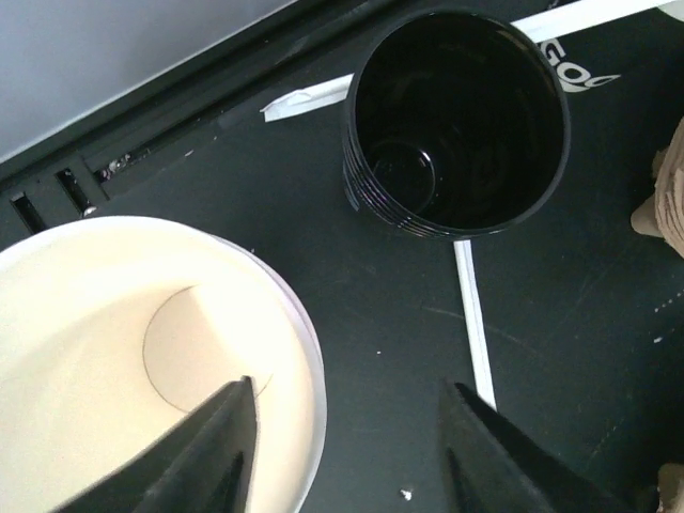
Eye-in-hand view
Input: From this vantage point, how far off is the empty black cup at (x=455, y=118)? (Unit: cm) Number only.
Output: 21.5
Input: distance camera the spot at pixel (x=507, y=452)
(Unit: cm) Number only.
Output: 6.0
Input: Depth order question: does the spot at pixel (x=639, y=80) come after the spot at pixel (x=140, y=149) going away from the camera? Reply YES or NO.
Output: YES.
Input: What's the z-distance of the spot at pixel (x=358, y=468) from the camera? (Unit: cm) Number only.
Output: 25.4
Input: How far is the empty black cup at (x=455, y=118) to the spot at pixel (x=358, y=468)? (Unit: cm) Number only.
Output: 21.0
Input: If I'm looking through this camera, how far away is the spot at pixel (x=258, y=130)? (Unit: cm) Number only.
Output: 25.8
